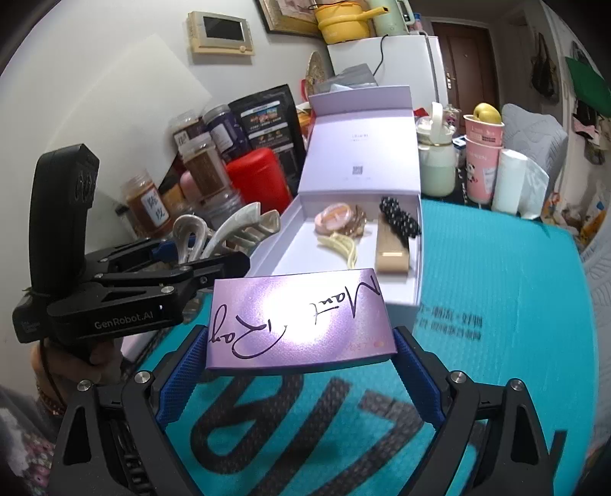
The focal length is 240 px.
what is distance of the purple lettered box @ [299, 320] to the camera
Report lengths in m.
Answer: Approximately 0.106 m.
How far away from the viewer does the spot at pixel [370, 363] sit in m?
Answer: Approximately 0.099 m.
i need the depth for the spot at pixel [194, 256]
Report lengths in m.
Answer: Approximately 0.157 m.
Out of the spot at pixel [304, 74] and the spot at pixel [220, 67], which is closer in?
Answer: The spot at pixel [220, 67].
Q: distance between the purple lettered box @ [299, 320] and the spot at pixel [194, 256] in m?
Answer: Approximately 0.097 m.
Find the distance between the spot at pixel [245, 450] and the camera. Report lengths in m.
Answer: Approximately 0.178 m.
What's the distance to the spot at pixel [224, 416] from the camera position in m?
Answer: Approximately 0.212 m.
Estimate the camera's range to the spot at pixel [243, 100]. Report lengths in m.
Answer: Approximately 0.402 m.
